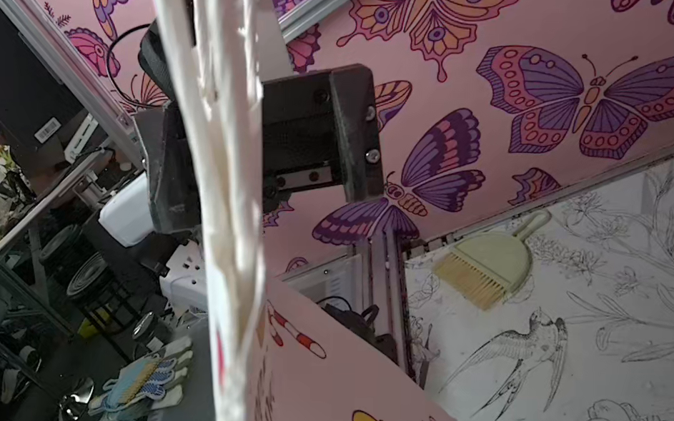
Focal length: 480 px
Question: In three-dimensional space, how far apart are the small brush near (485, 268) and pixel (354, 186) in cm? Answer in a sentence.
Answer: distance from the small brush near (485, 268) to pixel (354, 186) is roughly 51.6 cm

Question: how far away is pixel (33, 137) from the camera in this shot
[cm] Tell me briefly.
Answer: Along the camera's viewing axis, pixel (33, 137) is 81.8 cm out.

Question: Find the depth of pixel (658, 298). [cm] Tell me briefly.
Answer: Pixel (658, 298) has a depth from the camera of 58.2 cm.

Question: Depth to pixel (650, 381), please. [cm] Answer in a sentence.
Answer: By my estimate, pixel (650, 381) is 53.2 cm from the camera.

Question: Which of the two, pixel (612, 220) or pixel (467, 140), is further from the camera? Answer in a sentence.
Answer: Of pixel (612, 220) and pixel (467, 140), the one farther from the camera is pixel (467, 140).

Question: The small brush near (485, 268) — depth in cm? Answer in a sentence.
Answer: The small brush near (485, 268) lies at roughly 72.4 cm from the camera.

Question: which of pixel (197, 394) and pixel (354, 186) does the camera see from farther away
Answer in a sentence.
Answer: In terms of distance to the camera, between pixel (197, 394) and pixel (354, 186) the larger belongs to pixel (197, 394).

